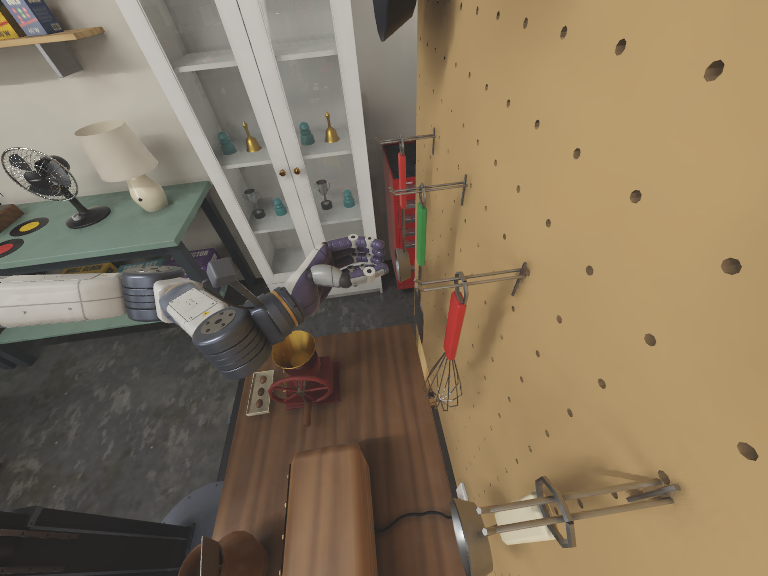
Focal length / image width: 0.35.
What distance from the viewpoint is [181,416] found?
1738 mm

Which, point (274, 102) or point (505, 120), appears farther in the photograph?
point (274, 102)

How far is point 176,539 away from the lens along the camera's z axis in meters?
1.08

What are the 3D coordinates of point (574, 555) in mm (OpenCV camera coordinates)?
(156, 219, 239)

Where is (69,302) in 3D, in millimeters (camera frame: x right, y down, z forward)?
(-519, 24, 483)

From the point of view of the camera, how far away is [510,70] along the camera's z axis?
0.23 m

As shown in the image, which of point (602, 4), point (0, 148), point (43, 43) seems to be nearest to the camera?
point (602, 4)

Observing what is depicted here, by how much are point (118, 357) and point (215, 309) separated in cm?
237.2

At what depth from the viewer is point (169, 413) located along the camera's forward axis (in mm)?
1755

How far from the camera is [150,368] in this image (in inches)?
77.72

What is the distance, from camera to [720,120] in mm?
105

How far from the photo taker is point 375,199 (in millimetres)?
2100

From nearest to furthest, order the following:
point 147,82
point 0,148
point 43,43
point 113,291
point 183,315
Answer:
point 183,315, point 113,291, point 43,43, point 147,82, point 0,148

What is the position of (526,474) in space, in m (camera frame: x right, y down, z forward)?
(0.150, 0.197, 0.309)

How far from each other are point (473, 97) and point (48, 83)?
2.20 m

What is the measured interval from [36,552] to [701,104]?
4.153 ft

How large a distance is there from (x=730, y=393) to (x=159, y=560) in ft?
5.03

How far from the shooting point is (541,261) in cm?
22.8

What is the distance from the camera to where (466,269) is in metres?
0.41

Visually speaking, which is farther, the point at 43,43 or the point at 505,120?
the point at 43,43

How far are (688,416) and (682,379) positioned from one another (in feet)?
0.06

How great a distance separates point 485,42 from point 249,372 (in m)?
0.43

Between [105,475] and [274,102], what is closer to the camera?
[274,102]
